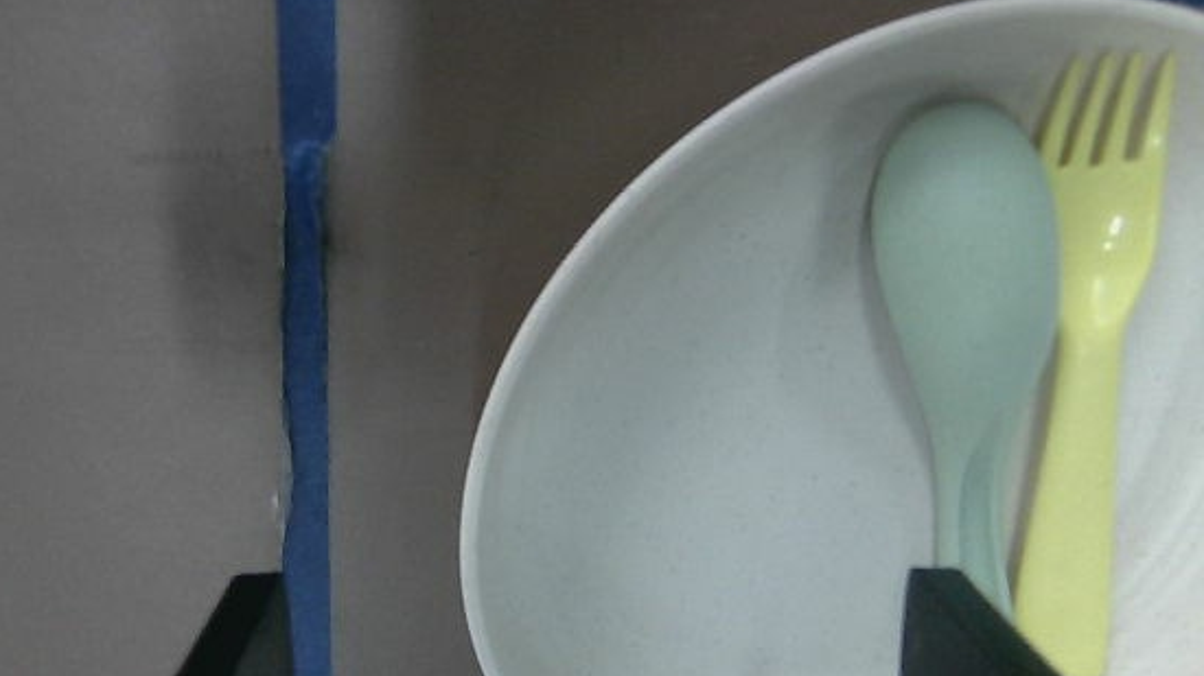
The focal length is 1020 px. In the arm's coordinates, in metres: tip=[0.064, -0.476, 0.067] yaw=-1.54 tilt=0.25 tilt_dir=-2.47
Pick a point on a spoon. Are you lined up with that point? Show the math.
Spoon: at (964, 202)
Spot straight below the gripper: (545, 441)
Gap right in the picture ≈ 0.077 m
Gap up in the picture ≈ 0.047 m
Picture right, in the arm's axes = (cos(yaw), sin(yaw)) = (cos(-1.54), sin(-1.54)) = (0.031, -1.000)
Picture up, in the arm's axes = (-sin(yaw), cos(yaw)) = (1.000, 0.031)
Move = gap right × picture right + gap up × picture up = 0.077 × (0.031, -1.000) + 0.047 × (1.000, 0.031) = (0.049, -0.076) m
Goal = tip + move = (0.064, -0.476) + (0.049, -0.076) = (0.113, -0.552) m
Distance to move = √(0.049² + (-0.076)²) = 0.090 m
Lined up (within 0.02 m)? 0.090 ≥ 0.02, so no
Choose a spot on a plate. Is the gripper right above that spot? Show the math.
Plate: at (695, 526)
Spot straight below the gripper: (545, 441)
Gap right in the picture ≈ 0.035 m
Gap up in the picture ≈ -0.030 m
Picture right, in the arm's axes = (cos(yaw), sin(yaw)) = (cos(-1.54), sin(-1.54)) = (0.031, -1.000)
Picture up, in the arm's axes = (-sin(yaw), cos(yaw)) = (1.000, 0.031)
Move = gap right × picture right + gap up × picture up = 0.035 × (0.031, -1.000) + (-0.030) × (1.000, 0.031) = (-0.029, -0.036) m
Goal = tip + move = (0.064, -0.476) + (-0.029, -0.036) = (0.035, -0.512) m
Distance to move = √((-0.029)² + (-0.036)²) = 0.046 m
Lined up (within 0.02 m)? 0.046 ≥ 0.02, so no
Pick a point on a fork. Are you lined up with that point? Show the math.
Fork: at (1100, 147)
Spot straight below the gripper: (545, 441)
Gap right in the picture ≈ 0.107 m
Gap up in the picture ≈ 0.055 m
Picture right, in the arm's axes = (cos(yaw), sin(yaw)) = (cos(-1.54), sin(-1.54)) = (0.031, -1.000)
Picture up, in the arm's axes = (-sin(yaw), cos(yaw)) = (1.000, 0.031)
Move = gap right × picture right + gap up × picture up = 0.107 × (0.031, -1.000) + 0.055 × (1.000, 0.031) = (0.058, -0.105) m
Goal = tip + move = (0.064, -0.476) + (0.058, -0.105) = (0.122, -0.581) m
Distance to move = √(0.058² + (-0.105)²) = 0.120 m
Lined up (within 0.02 m)? 0.120 ≥ 0.02, so no
